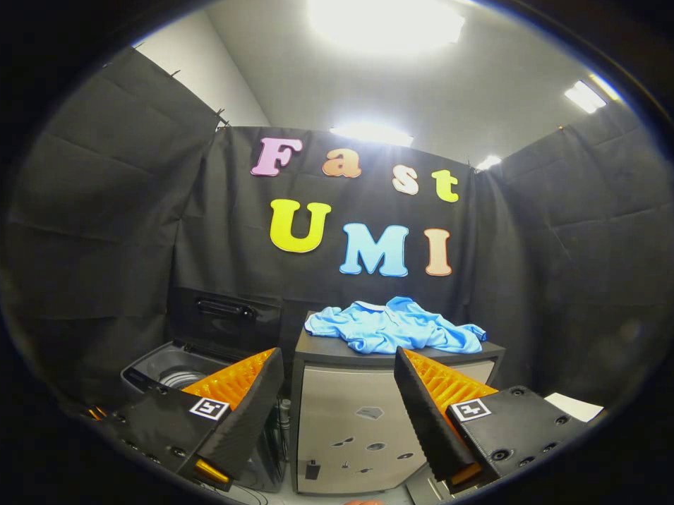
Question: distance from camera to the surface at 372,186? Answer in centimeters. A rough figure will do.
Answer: ~125 cm

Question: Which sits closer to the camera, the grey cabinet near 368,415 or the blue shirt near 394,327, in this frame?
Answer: The grey cabinet

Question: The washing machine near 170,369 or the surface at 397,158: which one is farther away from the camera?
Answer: The surface at 397,158

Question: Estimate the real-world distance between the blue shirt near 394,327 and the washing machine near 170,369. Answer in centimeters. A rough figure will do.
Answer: ~70 cm

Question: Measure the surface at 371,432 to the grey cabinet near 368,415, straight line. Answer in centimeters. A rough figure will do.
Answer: ~6 cm

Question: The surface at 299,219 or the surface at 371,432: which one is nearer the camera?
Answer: The surface at 371,432

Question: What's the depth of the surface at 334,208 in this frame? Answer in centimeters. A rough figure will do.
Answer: ~124 cm

